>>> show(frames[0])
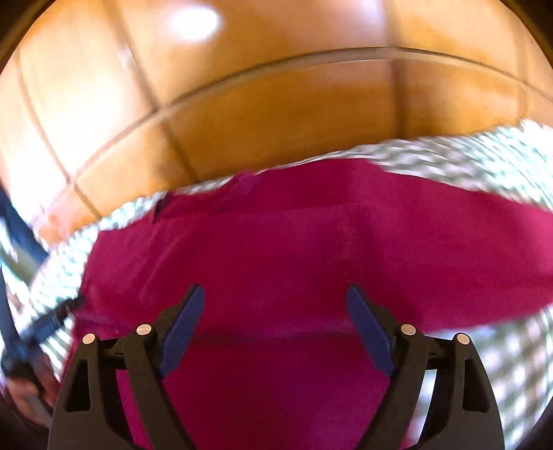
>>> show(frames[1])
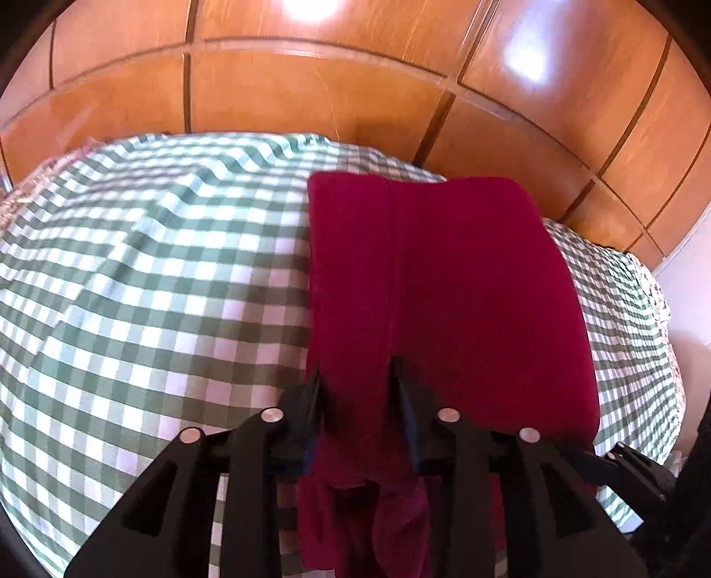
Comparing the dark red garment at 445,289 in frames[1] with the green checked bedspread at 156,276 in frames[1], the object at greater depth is the green checked bedspread.
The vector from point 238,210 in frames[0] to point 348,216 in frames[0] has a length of 5 inches.
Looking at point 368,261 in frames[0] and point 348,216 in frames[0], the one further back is point 348,216 in frames[0].
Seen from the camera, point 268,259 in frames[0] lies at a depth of 7 inches.
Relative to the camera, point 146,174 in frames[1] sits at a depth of 9 inches.
